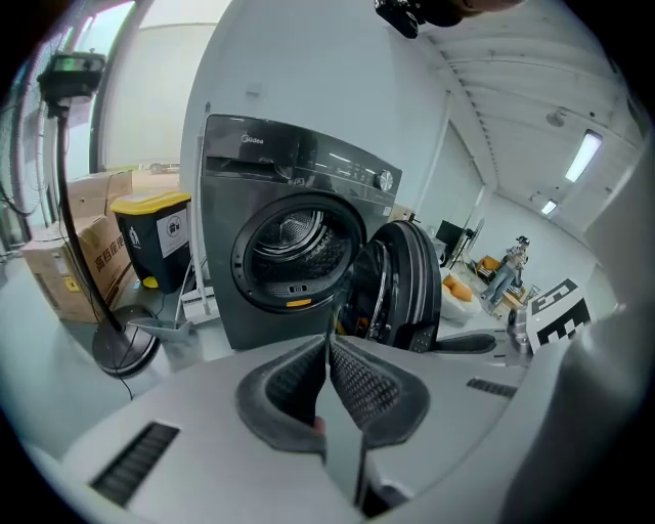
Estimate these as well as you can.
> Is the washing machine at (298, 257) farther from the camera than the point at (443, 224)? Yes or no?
no
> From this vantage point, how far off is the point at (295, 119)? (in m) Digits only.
0.842
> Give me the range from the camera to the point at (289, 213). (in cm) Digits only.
40.4
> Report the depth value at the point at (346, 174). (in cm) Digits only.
40.3
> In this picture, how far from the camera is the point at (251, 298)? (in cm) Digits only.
51.3
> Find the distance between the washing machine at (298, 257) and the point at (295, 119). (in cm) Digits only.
97.3
